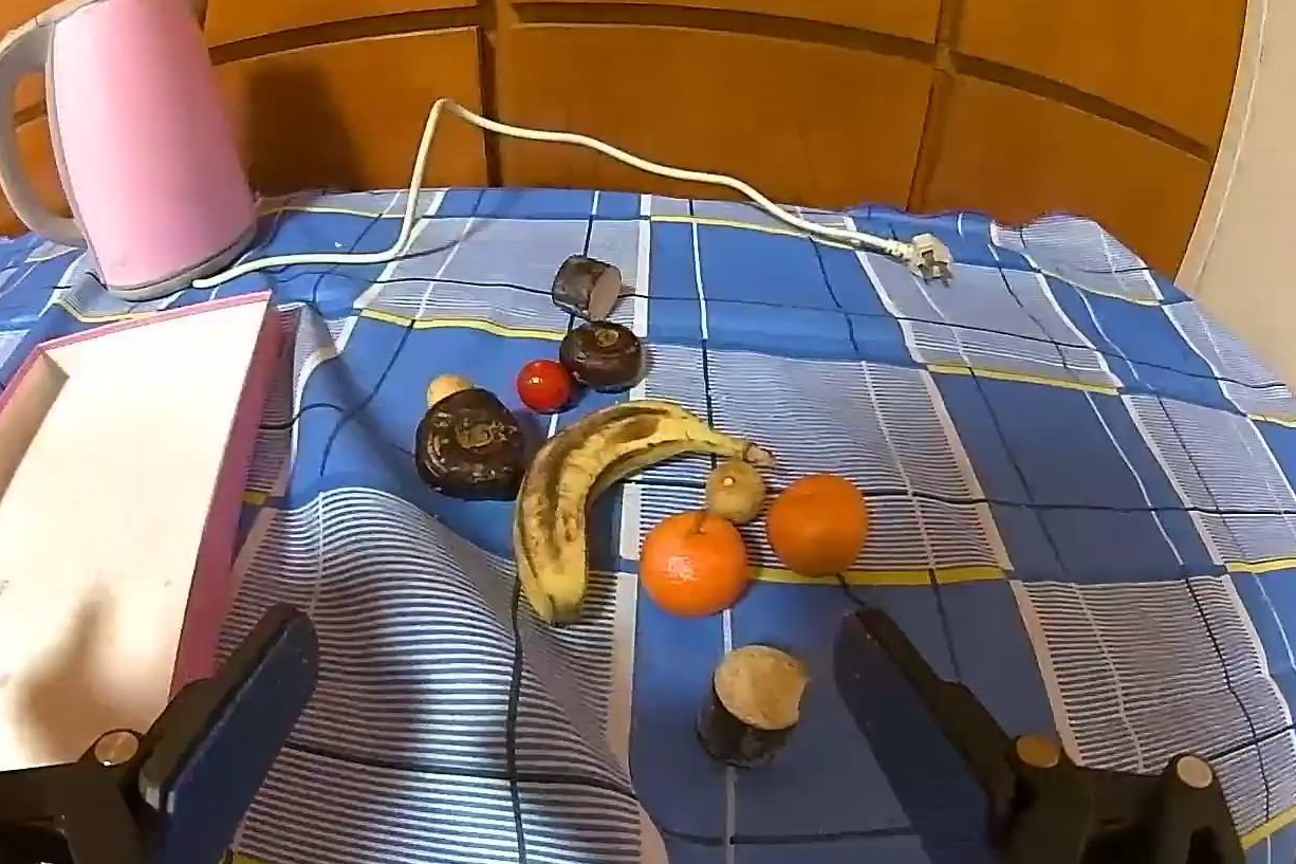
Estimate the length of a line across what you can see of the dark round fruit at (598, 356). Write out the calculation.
Physical span ≈ 4.2 cm
Opposite edges: (559, 356), (642, 356)
Span in the image = 642 - 559 = 83 px
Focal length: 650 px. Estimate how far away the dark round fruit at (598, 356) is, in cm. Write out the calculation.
Distance = focal length × physical span / span in the image = 650 × 4.2 / 83 = 32.9 cm
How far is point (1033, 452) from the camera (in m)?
0.30
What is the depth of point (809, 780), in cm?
17.8
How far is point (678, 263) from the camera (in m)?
0.44
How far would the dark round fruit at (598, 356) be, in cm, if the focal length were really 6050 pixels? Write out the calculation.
Distance = focal length × physical span / span in the image = 6050 × 4.2 / 83 = 306.1 cm
